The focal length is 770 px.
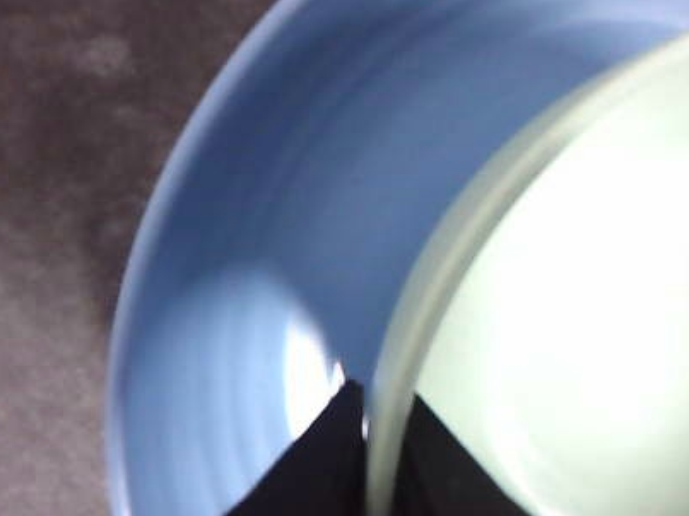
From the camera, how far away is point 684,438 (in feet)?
0.525

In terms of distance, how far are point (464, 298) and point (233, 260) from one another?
0.137 feet

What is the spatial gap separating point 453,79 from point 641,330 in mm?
64

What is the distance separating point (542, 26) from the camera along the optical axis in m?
0.144

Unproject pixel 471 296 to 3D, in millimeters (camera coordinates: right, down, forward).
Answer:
(23, 7, 141)

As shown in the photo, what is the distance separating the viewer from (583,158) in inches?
5.38

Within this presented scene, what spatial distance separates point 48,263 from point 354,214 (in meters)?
0.056

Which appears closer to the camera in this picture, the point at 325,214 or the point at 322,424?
the point at 322,424

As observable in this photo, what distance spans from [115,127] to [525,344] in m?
0.087

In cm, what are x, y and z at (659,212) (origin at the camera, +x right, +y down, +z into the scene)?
(6.1, -0.9, 14.8)

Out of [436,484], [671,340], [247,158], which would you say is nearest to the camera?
[436,484]

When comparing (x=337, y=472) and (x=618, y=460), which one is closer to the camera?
(x=337, y=472)

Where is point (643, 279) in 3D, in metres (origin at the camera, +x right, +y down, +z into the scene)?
(0.060, 0.004, 0.153)

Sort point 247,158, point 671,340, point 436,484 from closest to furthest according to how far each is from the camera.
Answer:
1. point 436,484
2. point 247,158
3. point 671,340

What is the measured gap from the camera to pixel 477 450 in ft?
0.477

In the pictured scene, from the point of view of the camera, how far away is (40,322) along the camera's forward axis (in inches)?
5.77

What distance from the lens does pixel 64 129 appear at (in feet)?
0.457

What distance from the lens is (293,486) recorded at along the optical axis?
9.1 centimetres

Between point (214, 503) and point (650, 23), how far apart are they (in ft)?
0.404

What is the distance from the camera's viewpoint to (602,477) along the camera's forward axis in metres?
0.158

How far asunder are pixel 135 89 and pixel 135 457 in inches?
2.51

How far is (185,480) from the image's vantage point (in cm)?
14.3

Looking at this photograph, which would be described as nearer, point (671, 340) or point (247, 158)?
point (247, 158)
